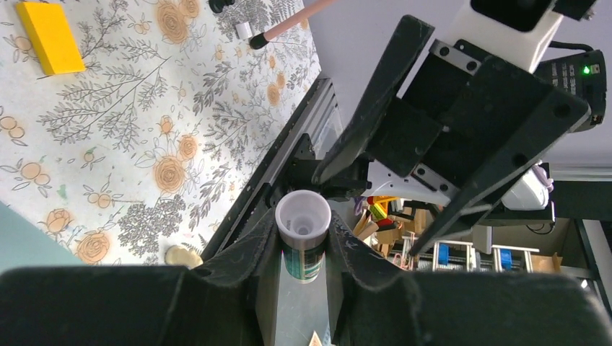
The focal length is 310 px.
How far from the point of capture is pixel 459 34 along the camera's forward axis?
20.1 cm

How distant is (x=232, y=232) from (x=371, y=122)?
31.7 cm

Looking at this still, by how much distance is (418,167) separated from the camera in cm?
23.2

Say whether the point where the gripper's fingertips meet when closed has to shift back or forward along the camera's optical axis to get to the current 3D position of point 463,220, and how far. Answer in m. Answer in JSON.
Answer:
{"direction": "forward", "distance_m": 0.056}

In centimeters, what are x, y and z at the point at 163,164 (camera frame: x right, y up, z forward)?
(-15.9, 1.3, 34.2)

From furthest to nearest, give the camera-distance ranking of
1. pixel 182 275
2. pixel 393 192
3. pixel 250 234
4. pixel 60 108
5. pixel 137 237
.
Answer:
pixel 393 192
pixel 137 237
pixel 60 108
pixel 250 234
pixel 182 275

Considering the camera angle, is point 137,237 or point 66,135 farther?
point 137,237

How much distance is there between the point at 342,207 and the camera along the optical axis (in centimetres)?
87.4

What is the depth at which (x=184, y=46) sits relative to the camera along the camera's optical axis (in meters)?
0.366

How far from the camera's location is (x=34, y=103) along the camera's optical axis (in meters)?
0.235

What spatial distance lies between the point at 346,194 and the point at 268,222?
1.340 ft

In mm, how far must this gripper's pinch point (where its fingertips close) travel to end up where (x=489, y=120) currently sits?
137

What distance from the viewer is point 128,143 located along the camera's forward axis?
0.999 feet

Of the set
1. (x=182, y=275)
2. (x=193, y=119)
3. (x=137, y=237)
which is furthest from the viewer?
(x=193, y=119)

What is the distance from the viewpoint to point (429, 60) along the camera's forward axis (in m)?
0.215

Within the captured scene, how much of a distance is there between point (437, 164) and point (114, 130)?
0.947 feet

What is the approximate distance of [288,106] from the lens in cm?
59.5

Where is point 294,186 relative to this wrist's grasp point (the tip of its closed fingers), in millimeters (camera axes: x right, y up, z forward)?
(-22, 0, 435)

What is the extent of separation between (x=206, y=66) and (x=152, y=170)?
0.156 metres

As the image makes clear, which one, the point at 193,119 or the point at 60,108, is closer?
the point at 60,108

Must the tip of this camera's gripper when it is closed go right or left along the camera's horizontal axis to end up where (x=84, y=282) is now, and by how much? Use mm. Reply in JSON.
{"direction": "left", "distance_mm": 22}

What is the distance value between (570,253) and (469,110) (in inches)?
197.45

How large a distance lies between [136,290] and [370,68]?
30.69 inches

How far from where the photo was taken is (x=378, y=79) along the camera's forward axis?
0.648 ft

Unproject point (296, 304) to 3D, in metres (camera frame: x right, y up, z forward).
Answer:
(-0.023, -0.261, 0.630)

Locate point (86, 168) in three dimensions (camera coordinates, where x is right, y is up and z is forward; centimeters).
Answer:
(-19.4, 0.7, 27.0)
